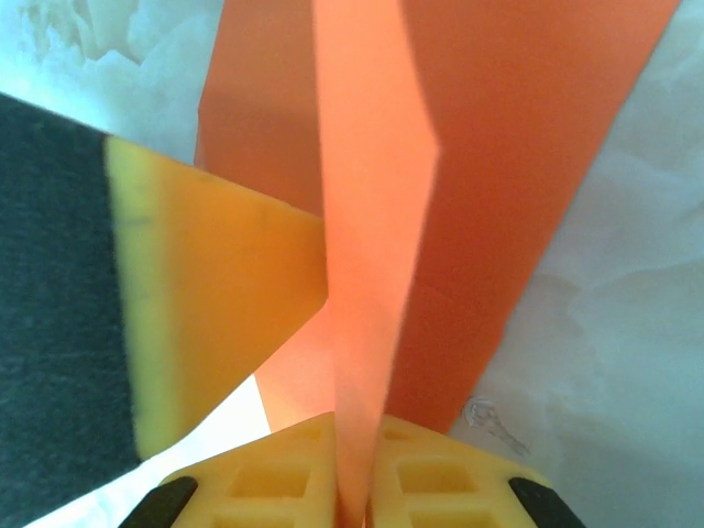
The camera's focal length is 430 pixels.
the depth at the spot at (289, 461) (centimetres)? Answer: 7.0
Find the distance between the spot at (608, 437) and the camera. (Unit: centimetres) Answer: 7.2
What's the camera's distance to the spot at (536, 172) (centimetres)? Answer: 7.2
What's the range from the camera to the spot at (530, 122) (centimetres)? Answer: 7.0
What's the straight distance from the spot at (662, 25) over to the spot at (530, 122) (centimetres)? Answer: 2.1
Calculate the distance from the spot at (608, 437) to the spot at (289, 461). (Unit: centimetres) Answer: 5.4
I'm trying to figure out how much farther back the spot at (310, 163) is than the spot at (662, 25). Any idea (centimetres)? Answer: 3.9
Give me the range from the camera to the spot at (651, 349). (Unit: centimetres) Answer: 6.7
